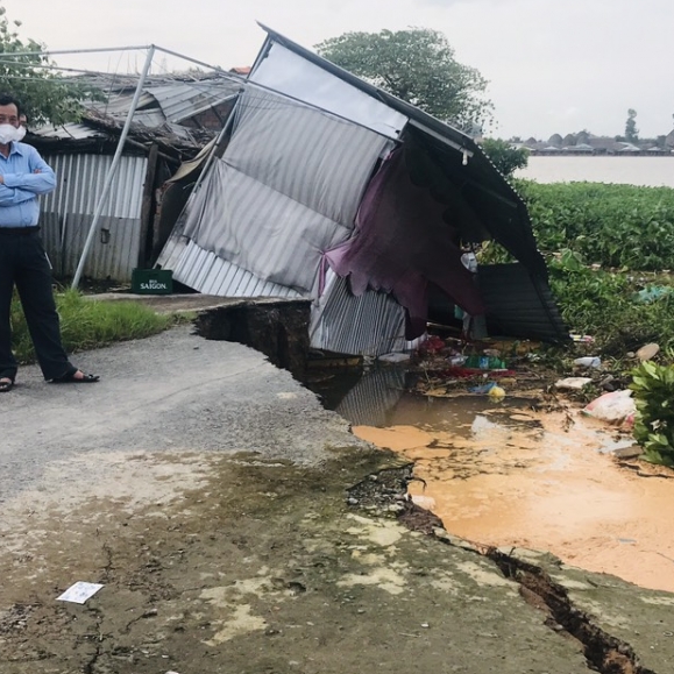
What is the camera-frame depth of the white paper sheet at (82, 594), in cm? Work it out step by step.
Opposite edges: (56, 598), (103, 586)
Real size across the line of sight ≈ 14.4 cm
Size in the image = sqrt((103 - 56)^2 + (598 - 586)^2) = 49 px
Focal length ≈ 990 px
Distance from the camera = focal length * real size / size in the image = 990 * 14.4 / 49 = 290.9 cm
